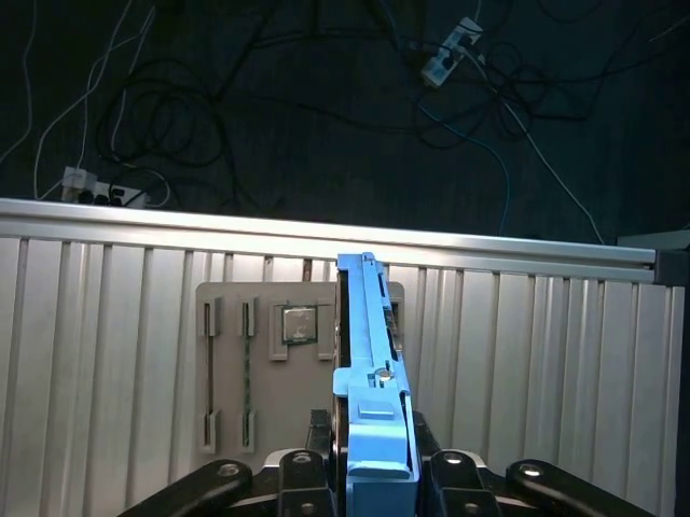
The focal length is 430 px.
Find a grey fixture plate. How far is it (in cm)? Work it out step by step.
Pixel: (292, 367)
Edge pixels: (265, 282), (265, 452)
Span in the image = 452 - 282 = 170 px
Physical span ~ 16.9 cm
Depth = focal length * physical span / span in the image = 430 * 16.9 / 170 = 42.7 cm
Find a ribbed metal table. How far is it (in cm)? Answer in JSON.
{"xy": [98, 357], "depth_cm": 41.8}
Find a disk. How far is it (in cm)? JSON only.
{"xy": [372, 367], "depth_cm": 13.6}
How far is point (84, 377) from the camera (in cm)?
41.6
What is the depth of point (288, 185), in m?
1.257
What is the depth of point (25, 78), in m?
1.226
